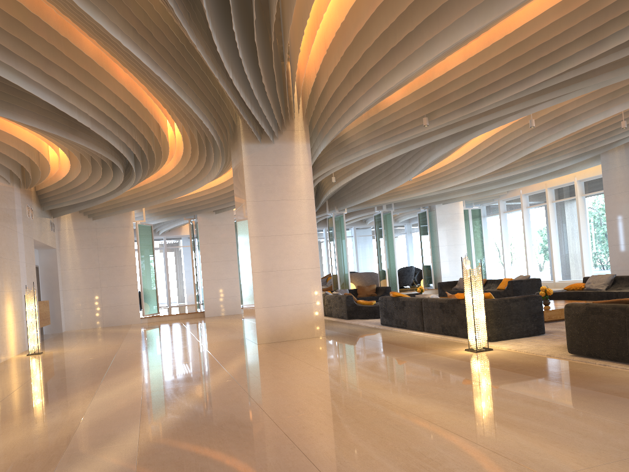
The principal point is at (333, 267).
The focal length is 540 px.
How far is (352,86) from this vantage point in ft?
24.8

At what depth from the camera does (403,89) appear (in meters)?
8.96

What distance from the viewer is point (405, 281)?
2478 centimetres

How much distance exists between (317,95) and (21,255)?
26.4 feet

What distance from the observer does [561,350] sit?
20.7 ft

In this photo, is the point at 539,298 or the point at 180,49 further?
the point at 539,298

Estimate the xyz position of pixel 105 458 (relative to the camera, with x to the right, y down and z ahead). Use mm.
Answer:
(-1528, 1284, 3659)

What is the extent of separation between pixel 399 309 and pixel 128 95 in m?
5.70

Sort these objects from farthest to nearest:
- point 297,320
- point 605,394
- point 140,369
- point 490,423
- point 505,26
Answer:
point 297,320, point 140,369, point 505,26, point 605,394, point 490,423

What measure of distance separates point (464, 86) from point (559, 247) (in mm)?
12332

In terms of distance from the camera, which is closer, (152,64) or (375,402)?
(375,402)

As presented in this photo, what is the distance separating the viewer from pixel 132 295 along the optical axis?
18.1 meters

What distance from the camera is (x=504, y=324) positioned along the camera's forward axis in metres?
7.43

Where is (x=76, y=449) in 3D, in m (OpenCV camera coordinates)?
(-1.86, 1.32, 3.94)

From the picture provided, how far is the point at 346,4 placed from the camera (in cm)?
593

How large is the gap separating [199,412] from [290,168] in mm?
5870

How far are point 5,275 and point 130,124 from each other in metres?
4.33

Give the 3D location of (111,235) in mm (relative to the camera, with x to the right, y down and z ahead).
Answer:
(-7322, -1048, 17976)

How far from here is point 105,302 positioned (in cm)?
1785

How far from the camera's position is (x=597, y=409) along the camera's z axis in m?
3.87

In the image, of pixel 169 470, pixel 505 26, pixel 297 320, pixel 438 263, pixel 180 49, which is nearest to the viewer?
pixel 169 470

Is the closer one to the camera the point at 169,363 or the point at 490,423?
the point at 490,423

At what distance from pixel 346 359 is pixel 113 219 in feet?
44.4
